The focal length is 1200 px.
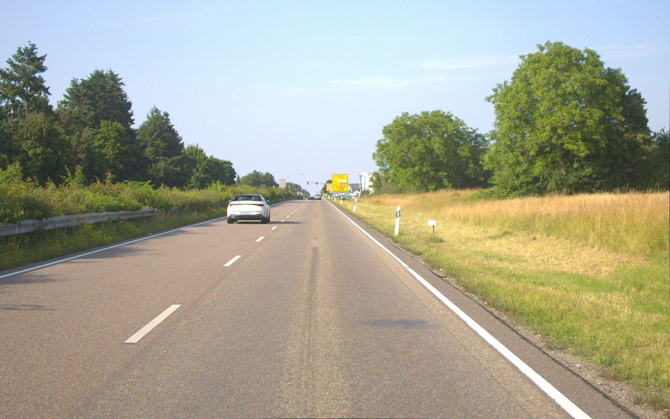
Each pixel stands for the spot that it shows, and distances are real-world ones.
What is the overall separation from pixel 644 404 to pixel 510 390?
1.02 metres

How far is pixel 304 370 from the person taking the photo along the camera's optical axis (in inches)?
404

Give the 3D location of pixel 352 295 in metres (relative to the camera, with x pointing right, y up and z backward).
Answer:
(0.29, -1.34, -17.77)

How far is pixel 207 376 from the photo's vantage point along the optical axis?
9.90 meters

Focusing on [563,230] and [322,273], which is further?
[563,230]

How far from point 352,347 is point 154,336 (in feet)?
7.14

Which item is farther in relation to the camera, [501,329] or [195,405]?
[501,329]

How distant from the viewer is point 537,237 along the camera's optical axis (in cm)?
3638

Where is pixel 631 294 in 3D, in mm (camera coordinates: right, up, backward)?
(4680, -1384, -18755)

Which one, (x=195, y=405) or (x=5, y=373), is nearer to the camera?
(x=195, y=405)

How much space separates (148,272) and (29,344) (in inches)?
400

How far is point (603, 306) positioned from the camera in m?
16.1

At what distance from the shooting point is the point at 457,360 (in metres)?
11.0

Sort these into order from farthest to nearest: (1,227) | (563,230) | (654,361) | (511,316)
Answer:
(563,230), (1,227), (511,316), (654,361)

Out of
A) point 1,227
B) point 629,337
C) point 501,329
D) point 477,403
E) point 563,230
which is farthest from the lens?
point 563,230

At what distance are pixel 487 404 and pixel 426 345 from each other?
322 centimetres

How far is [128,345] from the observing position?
11713mm

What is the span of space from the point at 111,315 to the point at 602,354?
6.08m

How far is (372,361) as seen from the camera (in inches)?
429

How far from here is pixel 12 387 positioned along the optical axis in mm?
9241

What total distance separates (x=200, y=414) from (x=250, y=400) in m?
0.51

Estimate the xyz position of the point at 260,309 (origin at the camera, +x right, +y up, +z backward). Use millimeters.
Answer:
(-933, -1334, -15469)

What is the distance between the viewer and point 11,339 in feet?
39.9
